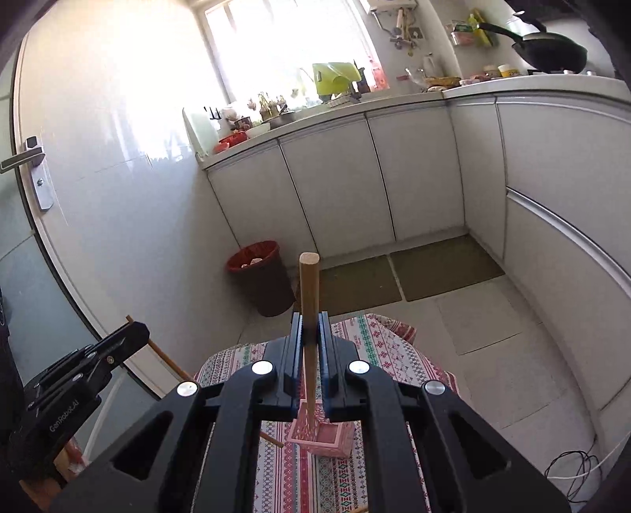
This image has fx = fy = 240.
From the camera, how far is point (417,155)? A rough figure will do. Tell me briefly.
Point (417,155) appears at a camera distance of 96 cm.
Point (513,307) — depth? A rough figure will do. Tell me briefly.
The estimated depth of point (513,307) from the camera is 67 cm.
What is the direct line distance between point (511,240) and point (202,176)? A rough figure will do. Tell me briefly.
A straight line from point (511,240) to point (202,176) would be 137 cm long.
